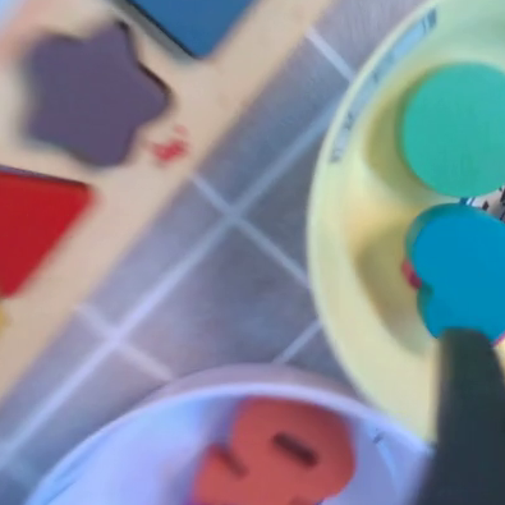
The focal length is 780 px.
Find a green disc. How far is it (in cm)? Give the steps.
Position in the image: (466, 131)
Opposite edges: (465, 62), (465, 197)
Apparent size = 197 − 62 = 135 px
Actual size ≈ 3.4 cm
Distance = focal length × actual size ÷ apparent size = 780 × 3.4 ÷ 135 = 19.6 cm
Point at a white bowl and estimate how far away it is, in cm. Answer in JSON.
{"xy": [183, 472], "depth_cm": 23.2}
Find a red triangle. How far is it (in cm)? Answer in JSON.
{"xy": [9, 217], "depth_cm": 20.3}
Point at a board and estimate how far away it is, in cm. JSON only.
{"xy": [247, 77], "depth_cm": 20.6}
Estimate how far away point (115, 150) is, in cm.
20.1
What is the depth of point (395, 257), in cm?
21.9
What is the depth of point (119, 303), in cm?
21.8
